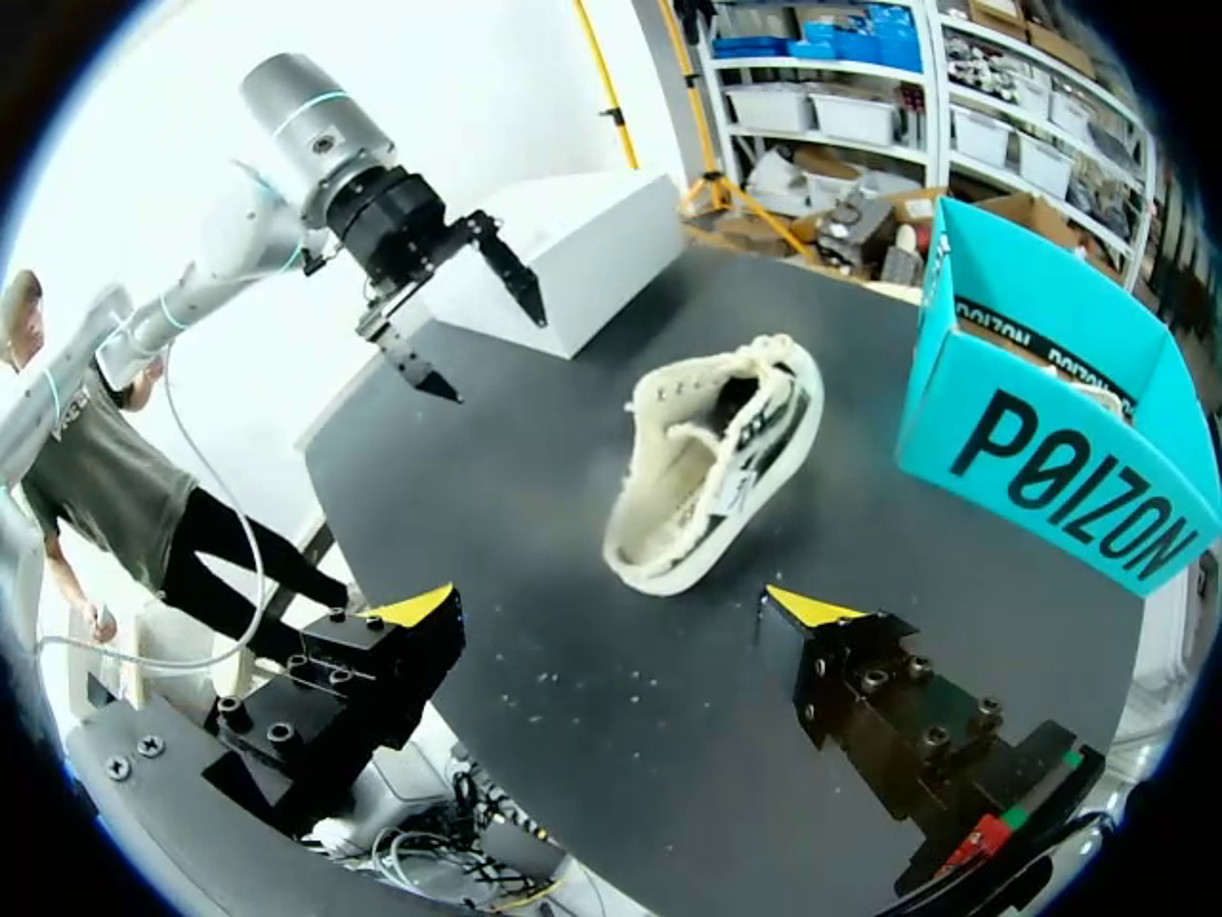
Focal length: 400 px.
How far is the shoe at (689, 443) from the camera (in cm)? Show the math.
True span ≈ 12.5 cm
Opposite edges: (635, 395), (761, 506)
Span in the image = √((761 - 635)² + (506 - 395)²) = 168 px
Depth = focal length × true span / span in the image = 400 × 12.5 / 168 = 29.8 cm
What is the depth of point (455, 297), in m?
0.557
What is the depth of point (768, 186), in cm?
194.3
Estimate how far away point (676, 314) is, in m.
0.490
